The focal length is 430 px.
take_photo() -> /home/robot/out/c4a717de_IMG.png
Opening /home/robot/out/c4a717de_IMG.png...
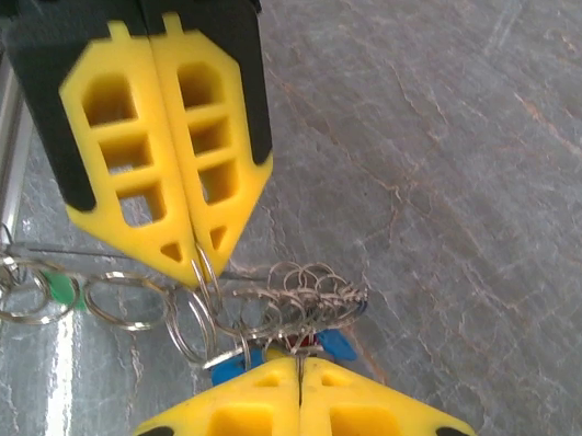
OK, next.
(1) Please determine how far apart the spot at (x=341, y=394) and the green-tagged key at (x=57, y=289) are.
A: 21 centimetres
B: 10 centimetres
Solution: A: 21 centimetres
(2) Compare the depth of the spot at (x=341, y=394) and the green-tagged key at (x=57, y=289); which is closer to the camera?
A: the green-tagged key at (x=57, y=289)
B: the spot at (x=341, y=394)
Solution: B: the spot at (x=341, y=394)
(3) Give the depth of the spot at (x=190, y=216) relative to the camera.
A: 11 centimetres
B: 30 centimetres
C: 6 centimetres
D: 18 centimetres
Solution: A: 11 centimetres
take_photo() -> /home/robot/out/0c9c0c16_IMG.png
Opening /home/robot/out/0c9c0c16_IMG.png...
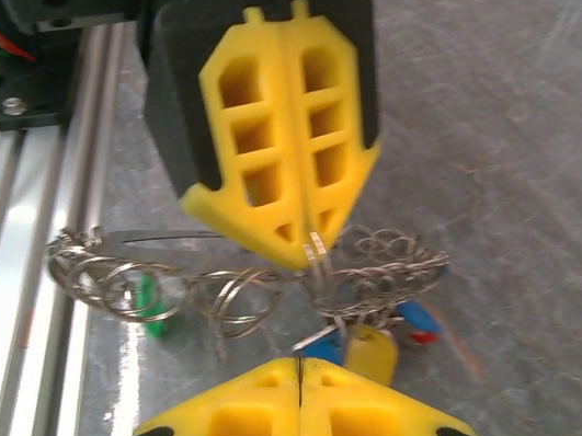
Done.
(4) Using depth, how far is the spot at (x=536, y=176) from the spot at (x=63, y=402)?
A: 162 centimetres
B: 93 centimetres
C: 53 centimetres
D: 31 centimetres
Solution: D: 31 centimetres
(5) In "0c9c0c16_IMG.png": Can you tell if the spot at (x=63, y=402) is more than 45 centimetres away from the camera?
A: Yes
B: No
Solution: B: No
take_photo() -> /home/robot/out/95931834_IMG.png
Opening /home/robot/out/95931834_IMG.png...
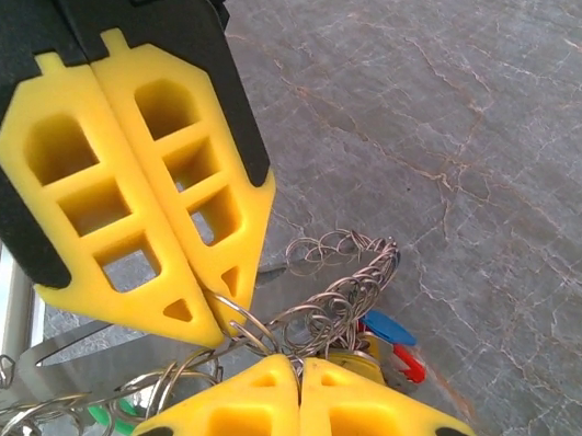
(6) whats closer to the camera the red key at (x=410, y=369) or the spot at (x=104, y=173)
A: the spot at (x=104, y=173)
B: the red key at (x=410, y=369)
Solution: A: the spot at (x=104, y=173)
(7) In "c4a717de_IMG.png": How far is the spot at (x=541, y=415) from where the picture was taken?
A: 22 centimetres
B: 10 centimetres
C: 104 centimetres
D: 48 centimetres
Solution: A: 22 centimetres
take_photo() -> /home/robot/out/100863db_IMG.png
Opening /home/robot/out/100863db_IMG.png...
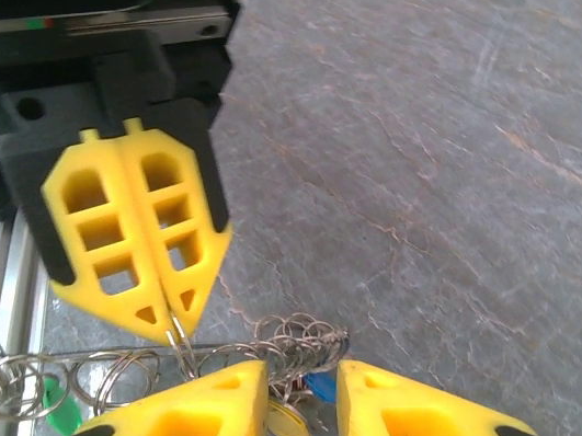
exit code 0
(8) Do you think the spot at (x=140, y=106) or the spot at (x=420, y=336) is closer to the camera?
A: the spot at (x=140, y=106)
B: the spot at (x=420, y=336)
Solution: A: the spot at (x=140, y=106)
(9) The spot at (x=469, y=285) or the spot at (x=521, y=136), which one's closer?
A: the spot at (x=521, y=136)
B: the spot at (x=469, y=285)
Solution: B: the spot at (x=469, y=285)
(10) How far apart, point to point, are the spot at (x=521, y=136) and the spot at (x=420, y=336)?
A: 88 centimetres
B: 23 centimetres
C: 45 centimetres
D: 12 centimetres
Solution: B: 23 centimetres
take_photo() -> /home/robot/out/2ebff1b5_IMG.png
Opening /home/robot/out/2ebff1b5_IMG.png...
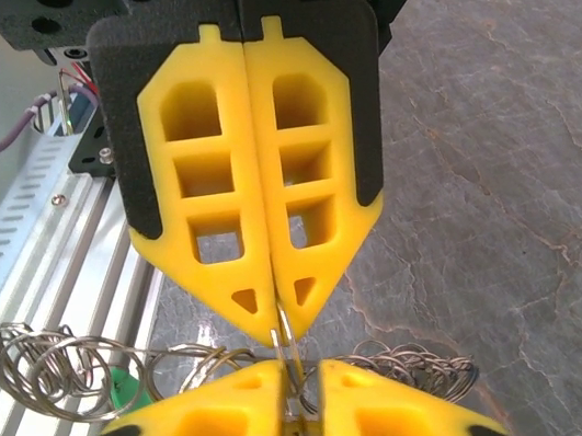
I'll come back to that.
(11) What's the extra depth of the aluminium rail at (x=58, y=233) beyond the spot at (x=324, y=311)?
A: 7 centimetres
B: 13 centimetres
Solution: A: 7 centimetres
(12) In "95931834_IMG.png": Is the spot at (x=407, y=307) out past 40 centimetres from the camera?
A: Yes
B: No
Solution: B: No
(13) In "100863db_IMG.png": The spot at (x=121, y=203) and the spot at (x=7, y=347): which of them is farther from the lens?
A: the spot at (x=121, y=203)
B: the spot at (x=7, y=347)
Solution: B: the spot at (x=7, y=347)
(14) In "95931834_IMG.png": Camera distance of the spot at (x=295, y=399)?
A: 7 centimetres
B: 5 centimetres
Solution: A: 7 centimetres
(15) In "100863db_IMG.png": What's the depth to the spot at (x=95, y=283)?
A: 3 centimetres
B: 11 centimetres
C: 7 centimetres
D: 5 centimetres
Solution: B: 11 centimetres
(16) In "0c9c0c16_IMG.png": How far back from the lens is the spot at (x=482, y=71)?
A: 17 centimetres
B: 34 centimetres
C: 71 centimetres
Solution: B: 34 centimetres
